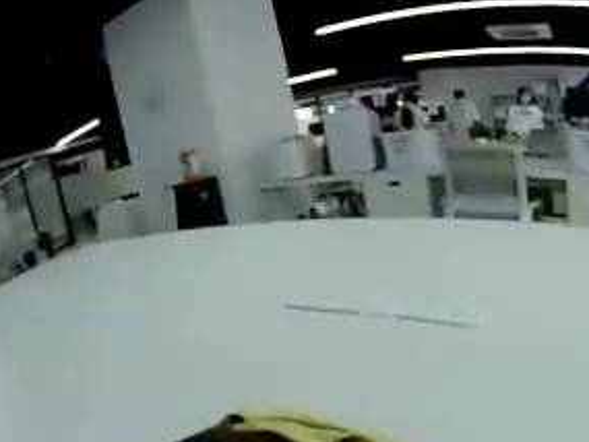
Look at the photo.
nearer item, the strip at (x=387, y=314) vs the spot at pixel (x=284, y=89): the strip at (x=387, y=314)
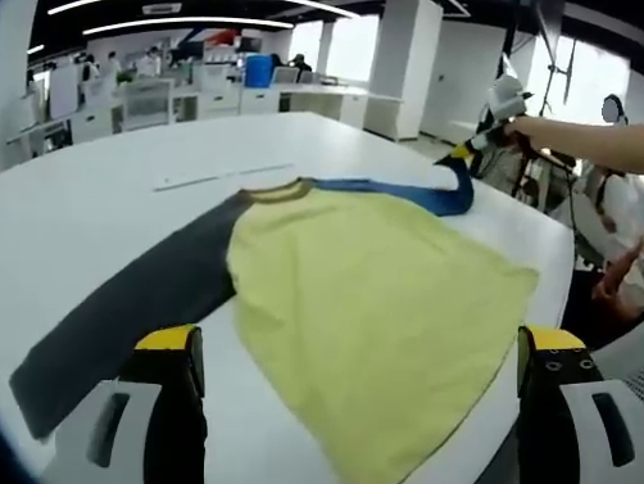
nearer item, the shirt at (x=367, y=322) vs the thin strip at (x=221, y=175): the shirt
